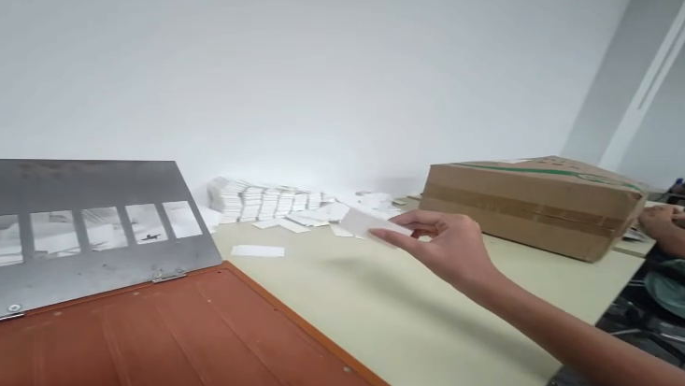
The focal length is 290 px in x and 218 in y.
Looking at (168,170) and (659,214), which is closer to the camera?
(168,170)

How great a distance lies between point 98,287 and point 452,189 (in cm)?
72.4

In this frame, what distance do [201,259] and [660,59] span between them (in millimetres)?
2504

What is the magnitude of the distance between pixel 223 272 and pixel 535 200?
24.76 inches

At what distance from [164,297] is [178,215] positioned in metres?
0.262

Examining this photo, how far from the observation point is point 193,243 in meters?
0.365

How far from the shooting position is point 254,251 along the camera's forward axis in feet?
1.500

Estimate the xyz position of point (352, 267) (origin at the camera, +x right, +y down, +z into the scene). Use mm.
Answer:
(13, 148, 441)

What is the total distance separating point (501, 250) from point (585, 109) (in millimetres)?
1785

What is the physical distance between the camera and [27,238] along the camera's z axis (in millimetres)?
269

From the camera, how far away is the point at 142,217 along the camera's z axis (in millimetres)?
483

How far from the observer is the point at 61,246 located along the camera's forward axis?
34.3 centimetres

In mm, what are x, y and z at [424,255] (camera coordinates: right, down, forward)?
(78, 81, 300)

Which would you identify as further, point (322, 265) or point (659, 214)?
point (659, 214)

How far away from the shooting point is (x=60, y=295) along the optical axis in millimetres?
251

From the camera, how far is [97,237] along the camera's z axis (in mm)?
360

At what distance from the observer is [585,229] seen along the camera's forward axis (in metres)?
0.619

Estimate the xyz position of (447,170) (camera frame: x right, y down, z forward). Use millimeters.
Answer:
(248, -72, 759)

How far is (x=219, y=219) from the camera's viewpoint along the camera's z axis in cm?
56.1

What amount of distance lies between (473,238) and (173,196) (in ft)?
1.261
